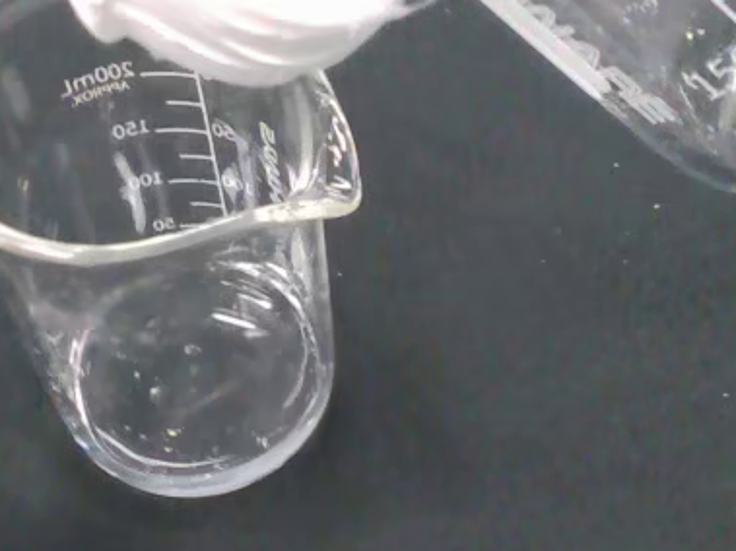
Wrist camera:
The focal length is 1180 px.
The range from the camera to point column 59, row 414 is 27 centimeters.
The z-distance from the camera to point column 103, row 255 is 19 centimeters.
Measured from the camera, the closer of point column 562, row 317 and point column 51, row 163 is point column 51, row 163.
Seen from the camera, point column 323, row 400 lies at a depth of 28 centimeters.
